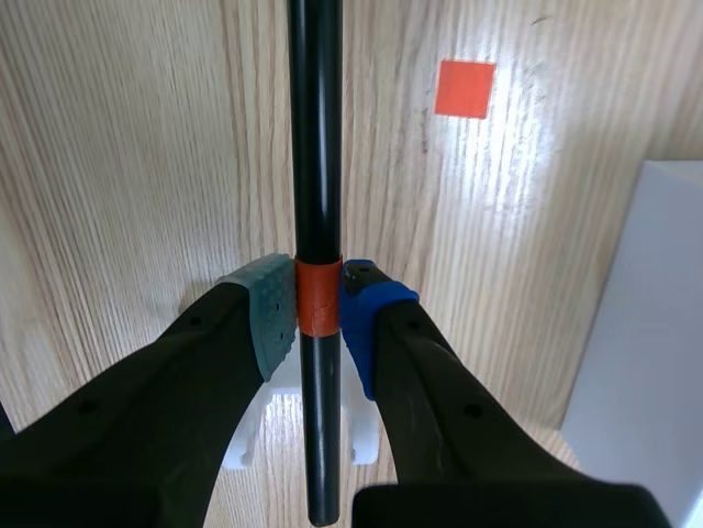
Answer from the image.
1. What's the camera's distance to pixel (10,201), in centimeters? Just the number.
15.9
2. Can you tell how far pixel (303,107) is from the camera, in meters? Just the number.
0.090
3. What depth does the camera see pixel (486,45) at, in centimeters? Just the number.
14.9
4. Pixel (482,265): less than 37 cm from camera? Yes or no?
Yes
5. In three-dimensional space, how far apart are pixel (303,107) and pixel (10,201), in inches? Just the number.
5.4
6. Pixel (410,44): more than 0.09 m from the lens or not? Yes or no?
Yes
